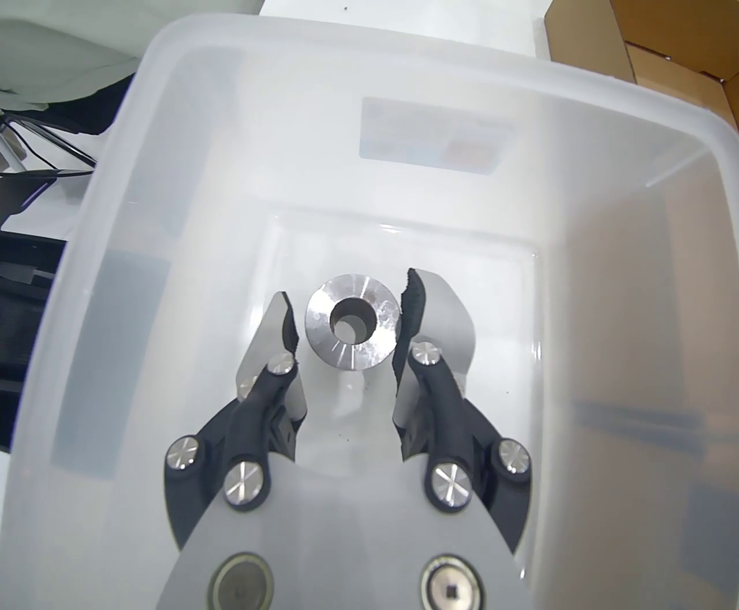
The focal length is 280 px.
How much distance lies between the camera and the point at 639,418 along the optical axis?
0.100 m

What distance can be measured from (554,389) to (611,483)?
5.0cm

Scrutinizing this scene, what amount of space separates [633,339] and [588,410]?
0.136ft

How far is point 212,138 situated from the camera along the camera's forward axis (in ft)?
0.338

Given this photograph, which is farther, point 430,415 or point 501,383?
point 501,383

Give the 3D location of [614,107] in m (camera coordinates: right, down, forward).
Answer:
(0.081, -0.061, 0.082)

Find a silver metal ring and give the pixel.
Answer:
[353, 329]

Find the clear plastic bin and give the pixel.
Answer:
(578, 190)

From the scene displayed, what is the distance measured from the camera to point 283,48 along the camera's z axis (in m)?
0.079

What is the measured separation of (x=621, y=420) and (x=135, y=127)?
197mm

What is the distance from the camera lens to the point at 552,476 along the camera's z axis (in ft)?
0.457

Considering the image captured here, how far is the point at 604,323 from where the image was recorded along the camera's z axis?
0.408ft

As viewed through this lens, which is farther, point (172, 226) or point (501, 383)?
point (501, 383)

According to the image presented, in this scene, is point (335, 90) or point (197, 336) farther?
point (197, 336)

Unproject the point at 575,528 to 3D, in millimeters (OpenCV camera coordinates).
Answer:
(98, 109, 118)

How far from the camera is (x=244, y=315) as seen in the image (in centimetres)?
15.5

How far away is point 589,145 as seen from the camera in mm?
98

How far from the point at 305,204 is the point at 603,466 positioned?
0.648 feet

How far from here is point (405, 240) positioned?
169mm
